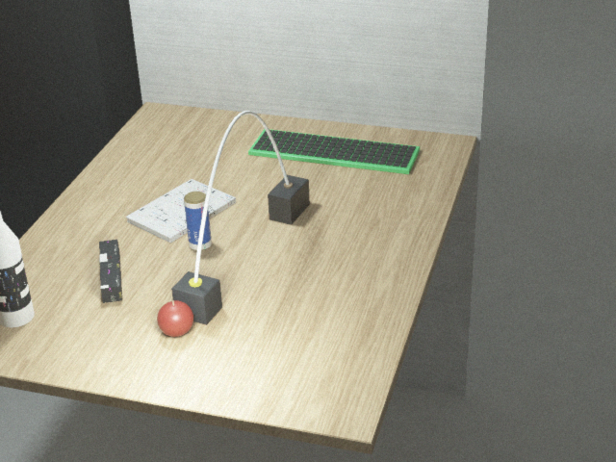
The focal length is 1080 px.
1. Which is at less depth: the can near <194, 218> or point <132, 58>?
The can near <194, 218>
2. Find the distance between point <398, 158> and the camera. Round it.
2.8 metres
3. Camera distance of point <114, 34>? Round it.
3.4 metres
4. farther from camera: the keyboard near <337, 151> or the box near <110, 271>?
The keyboard
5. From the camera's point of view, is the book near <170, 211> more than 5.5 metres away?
No
